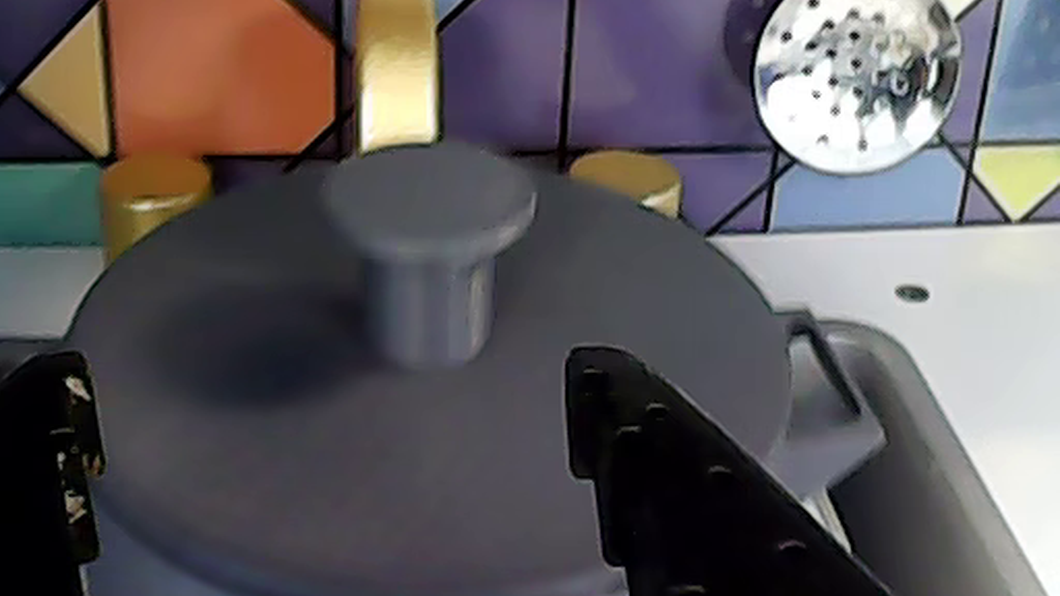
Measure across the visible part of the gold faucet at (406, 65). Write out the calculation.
True span ≈ 1.7 cm
Opposite edges: (352, 65), (437, 65)
Span in pixels = 437 - 352 = 85 px
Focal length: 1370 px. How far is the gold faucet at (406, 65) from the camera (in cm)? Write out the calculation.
Depth = focal length * true span / span in pixels = 1370 * 1.7 / 85 = 27.4 cm
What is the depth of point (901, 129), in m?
0.349
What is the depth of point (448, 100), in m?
0.356
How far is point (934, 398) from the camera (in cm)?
31.0
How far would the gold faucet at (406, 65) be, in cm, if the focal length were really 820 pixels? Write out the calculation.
Depth = focal length * true span / span in pixels = 820 * 1.7 / 85 = 16.4 cm
